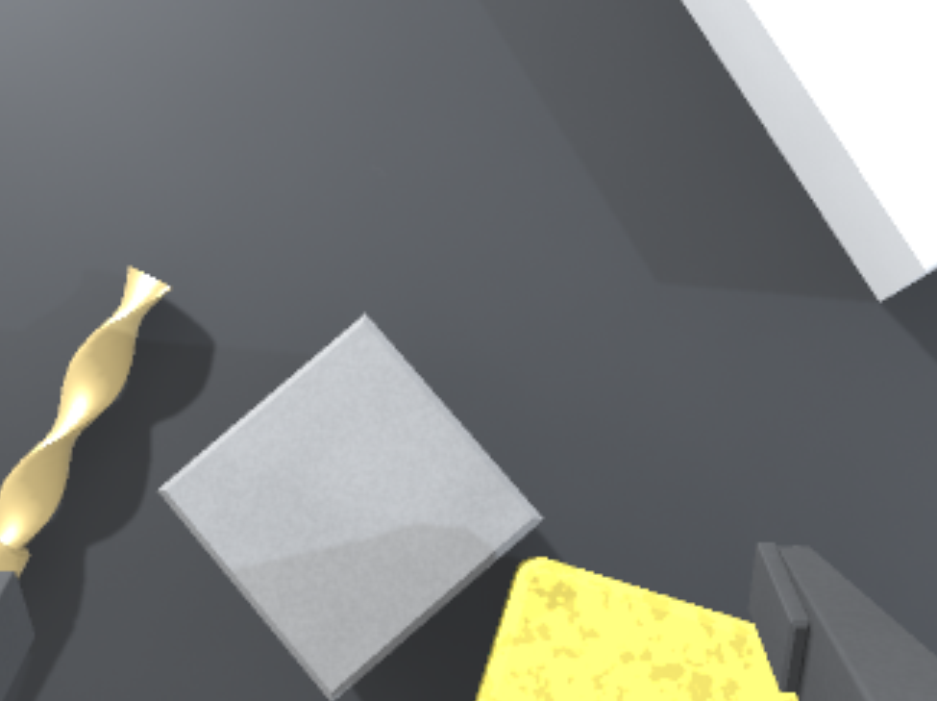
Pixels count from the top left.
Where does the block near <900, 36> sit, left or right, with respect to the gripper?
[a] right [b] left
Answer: a
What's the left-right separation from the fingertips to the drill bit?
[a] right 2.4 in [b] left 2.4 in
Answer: b
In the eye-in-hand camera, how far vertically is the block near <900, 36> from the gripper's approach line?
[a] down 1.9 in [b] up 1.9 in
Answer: b
